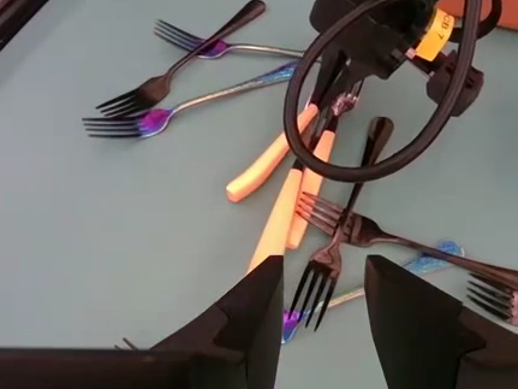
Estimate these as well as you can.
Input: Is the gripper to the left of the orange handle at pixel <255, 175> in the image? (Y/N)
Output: N
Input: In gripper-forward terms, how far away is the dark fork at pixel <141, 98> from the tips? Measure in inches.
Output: The remaining forward travel before the fingers are even with the dark fork at pixel <141, 98> is 9.9 inches.
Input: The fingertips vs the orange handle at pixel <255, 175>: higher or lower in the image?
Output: The fingertips are lower in the image.
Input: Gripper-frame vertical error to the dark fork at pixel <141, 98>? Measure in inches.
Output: The TCP, moving up or down in the gripper's own frame to center on the dark fork at pixel <141, 98>, needs to go 1.0 inches up.
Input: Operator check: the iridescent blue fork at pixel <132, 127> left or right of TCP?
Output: From the hand's current position, the iridescent blue fork at pixel <132, 127> is to the left.
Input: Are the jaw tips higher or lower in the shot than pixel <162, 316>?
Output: The jaw tips are higher in the shot.
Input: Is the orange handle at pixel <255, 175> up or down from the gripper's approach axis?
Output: For pointing at the orange handle at pixel <255, 175>, the required vertical shift in gripper coordinates is down.
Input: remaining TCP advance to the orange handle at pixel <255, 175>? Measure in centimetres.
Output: The forward offset of the orange handle at pixel <255, 175> from the gripper's fingertips along the tool axis is 19.8 centimetres.
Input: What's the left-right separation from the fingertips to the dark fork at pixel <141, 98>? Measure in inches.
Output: The lateral shift required before the jaws line up with the dark fork at pixel <141, 98> is 5.4 inches to the left.
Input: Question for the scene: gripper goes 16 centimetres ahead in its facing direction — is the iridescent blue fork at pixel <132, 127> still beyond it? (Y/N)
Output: Y
